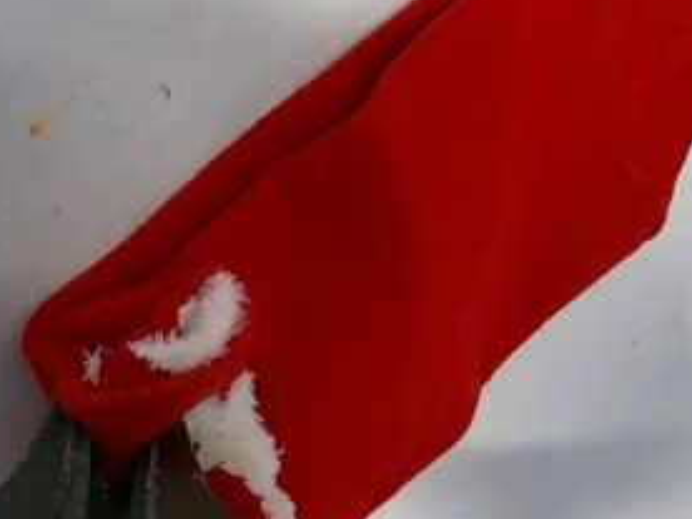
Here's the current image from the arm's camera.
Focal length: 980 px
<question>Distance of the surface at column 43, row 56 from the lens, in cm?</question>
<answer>The depth is 14.1 cm.</answer>
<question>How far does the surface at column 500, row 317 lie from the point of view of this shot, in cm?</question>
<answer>Close to 20.7 cm.</answer>
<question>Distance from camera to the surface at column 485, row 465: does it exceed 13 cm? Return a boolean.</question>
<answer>True</answer>
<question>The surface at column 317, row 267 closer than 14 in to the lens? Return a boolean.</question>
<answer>True</answer>
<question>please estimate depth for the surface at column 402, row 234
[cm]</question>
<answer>Roughly 17.7 cm.</answer>
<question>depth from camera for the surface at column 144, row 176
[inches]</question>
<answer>I'd estimate 6.2 in.</answer>
